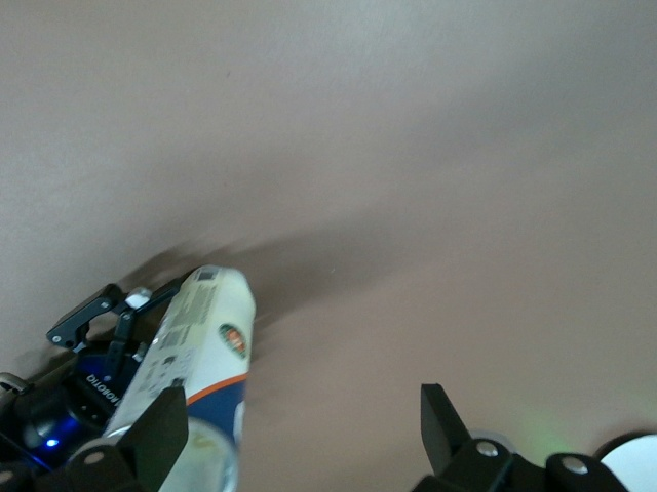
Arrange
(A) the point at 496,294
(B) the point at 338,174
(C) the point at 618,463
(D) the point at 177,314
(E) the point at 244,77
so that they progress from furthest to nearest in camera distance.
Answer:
(C) the point at 618,463 > (A) the point at 496,294 > (B) the point at 338,174 > (E) the point at 244,77 > (D) the point at 177,314

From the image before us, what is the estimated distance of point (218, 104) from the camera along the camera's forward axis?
33.0cm

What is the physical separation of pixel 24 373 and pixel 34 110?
0.260 m

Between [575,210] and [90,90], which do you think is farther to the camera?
[575,210]

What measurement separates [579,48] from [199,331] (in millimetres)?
398

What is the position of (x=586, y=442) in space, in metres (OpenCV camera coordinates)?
(0.352, 0.269, 0.542)

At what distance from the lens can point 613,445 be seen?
1.805 ft

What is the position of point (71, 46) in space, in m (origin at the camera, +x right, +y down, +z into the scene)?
(-0.200, -0.155, 0.302)

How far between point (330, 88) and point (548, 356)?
399 mm

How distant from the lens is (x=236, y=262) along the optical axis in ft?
1.256

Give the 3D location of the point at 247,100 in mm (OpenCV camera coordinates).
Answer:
(-70, -123, 332)

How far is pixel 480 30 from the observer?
1.096ft

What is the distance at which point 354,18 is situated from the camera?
320 mm

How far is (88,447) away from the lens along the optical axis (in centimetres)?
10.7

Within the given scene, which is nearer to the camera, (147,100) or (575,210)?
(147,100)

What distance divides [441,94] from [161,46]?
0.236 m

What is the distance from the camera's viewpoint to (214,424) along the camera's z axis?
21.0 cm

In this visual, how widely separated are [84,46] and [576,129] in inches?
17.04

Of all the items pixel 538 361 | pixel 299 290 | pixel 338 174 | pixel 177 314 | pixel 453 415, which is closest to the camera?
pixel 453 415

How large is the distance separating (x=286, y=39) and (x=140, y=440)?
304 millimetres

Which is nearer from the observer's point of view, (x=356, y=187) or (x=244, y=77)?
(x=244, y=77)

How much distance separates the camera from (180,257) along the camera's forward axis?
374 mm

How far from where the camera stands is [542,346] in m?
0.469
